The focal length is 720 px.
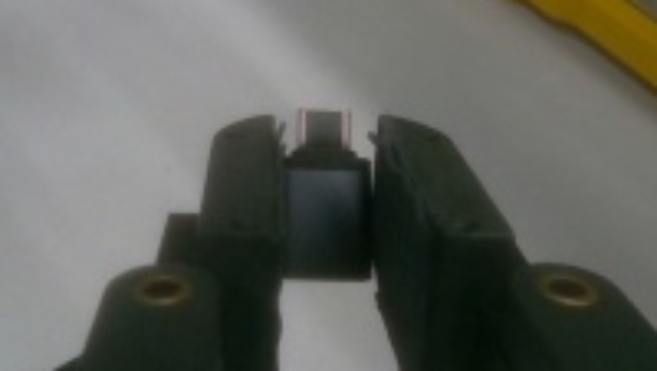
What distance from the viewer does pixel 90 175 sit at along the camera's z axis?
0.773 ft

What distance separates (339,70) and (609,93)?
0.334 feet

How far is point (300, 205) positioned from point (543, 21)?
0.233 metres

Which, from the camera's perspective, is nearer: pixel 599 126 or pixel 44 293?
pixel 44 293

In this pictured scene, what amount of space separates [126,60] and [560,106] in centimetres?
16.3

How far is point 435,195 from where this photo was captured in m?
0.081

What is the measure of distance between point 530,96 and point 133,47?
0.497ft

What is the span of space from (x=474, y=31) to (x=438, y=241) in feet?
0.750

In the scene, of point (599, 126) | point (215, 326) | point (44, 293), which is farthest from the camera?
point (599, 126)

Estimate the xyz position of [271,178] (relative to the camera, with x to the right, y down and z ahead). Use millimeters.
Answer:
(-7, -1, 84)

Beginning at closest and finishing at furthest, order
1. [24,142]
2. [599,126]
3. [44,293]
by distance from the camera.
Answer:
[44,293] < [24,142] < [599,126]

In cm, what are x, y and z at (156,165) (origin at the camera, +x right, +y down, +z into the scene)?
(-5.9, -0.7, 24.0)

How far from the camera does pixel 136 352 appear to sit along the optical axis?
6.1 cm

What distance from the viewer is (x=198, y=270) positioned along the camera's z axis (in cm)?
7.3

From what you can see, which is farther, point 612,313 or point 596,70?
point 596,70

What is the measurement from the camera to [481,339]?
0.079 m

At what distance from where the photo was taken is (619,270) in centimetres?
24.0

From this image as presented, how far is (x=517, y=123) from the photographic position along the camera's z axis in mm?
266

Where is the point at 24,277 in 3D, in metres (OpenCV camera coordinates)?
(-0.094, 0.029, 0.215)

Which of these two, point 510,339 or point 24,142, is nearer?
point 510,339

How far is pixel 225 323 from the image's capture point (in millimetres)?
77

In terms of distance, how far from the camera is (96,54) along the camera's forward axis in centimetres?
26.2

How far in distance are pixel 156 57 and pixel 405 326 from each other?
20.5cm
